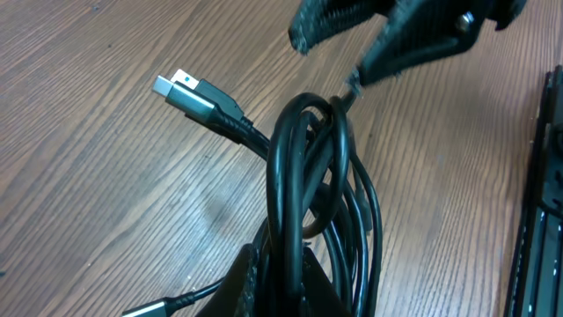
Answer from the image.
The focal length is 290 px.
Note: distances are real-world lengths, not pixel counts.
(1) Estimate the distance that separates point (215, 181) and point (129, 305).
Solution: About 13.1 cm, straight-line.
(2) What's the z-distance of point (414, 55) from the camera?
Solution: Its depth is about 14.0 cm.
(3) distance camera point (470, 72)
Solution: Looks like 41.3 cm.
(4) i need the depth for point (454, 89)
Solution: About 39.5 cm from the camera.
(5) Give the depth of point (146, 55) relative to the camera.
Solution: It's about 34.8 cm away.
(6) what depth is point (105, 170) at
Solution: Depth: 28.6 cm.
